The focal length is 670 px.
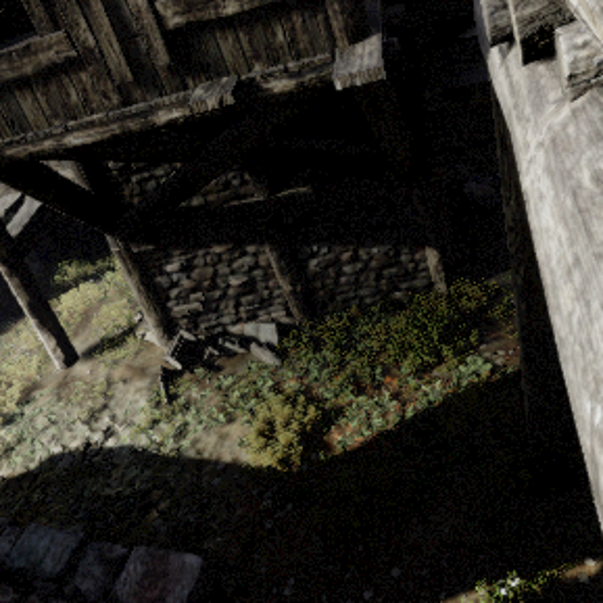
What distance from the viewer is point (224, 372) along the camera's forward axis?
11.3m

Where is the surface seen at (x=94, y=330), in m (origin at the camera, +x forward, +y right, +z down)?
(13.75, -4.13, 0.49)

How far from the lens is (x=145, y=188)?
1026cm

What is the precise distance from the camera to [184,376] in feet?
37.9

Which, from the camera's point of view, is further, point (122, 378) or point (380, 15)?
point (122, 378)

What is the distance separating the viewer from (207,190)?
10181 millimetres

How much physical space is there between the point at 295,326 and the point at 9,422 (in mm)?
5267

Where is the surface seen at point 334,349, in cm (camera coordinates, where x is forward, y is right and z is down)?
(1068, 53, 68)

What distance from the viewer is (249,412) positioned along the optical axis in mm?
10235

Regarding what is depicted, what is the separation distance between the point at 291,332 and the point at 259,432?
2.24 meters

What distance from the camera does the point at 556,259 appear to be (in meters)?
1.66

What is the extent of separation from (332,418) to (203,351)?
3355 millimetres

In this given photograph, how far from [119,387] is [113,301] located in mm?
3186

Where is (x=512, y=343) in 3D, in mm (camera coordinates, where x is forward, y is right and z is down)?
(9450, 2935, 523)

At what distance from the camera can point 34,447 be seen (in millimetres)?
11391

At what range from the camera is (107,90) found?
6.91m

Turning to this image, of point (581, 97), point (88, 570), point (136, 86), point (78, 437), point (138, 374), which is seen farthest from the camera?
point (138, 374)

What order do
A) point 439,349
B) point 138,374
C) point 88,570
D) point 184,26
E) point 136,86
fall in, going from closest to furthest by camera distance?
point 184,26
point 136,86
point 88,570
point 439,349
point 138,374

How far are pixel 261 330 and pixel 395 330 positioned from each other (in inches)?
91.5

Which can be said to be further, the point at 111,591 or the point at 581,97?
the point at 111,591

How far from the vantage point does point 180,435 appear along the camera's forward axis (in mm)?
10305

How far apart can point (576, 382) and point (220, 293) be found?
10.2 m
